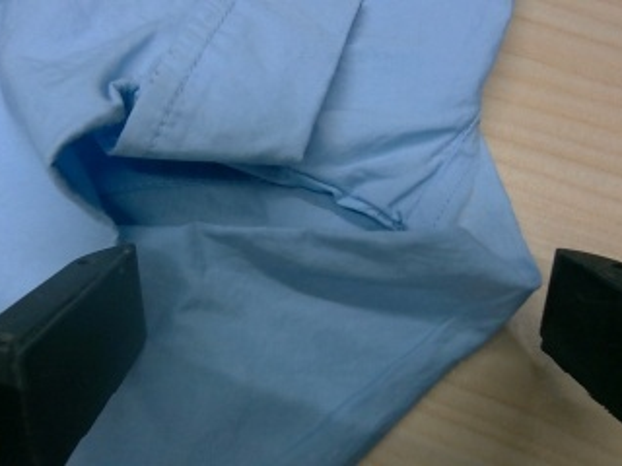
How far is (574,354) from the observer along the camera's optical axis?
76 mm

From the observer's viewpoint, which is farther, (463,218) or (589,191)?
(589,191)

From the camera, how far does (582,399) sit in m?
0.096

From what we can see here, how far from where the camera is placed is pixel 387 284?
0.291 feet

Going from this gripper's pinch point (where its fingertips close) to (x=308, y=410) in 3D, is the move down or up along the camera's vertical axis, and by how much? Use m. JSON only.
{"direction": "down", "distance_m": 0.027}

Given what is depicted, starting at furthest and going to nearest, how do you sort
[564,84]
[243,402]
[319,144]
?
[564,84] → [319,144] → [243,402]

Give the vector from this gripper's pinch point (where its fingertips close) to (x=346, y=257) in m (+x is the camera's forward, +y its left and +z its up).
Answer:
(-0.024, 0.000, 0.001)

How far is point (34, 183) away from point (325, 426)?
87 millimetres

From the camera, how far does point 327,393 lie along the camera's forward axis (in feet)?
0.263

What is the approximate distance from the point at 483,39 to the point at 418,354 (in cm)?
8.8

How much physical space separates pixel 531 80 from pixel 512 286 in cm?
7.7

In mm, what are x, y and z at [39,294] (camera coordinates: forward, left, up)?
(65, 42, -10)

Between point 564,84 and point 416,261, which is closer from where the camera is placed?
point 416,261

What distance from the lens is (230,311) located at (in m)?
0.087

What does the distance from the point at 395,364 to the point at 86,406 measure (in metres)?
0.055

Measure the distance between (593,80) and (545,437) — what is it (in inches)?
4.28

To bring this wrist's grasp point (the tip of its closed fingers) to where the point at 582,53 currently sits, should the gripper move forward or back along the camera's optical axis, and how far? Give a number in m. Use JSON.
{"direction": "forward", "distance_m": 0.025}

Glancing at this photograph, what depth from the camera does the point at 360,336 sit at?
8.5 centimetres

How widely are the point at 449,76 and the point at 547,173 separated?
0.130 feet

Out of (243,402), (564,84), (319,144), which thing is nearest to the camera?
(243,402)

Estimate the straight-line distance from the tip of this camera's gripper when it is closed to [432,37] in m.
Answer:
0.067

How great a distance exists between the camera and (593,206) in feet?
0.380

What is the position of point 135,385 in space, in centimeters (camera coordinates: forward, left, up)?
(8.1, 3.4, -2.9)

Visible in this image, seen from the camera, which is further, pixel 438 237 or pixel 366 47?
pixel 366 47

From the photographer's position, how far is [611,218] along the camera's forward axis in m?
0.115

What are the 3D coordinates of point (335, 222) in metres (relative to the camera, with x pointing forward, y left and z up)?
(0.095, -0.005, 0.002)

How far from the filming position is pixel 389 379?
8.2cm
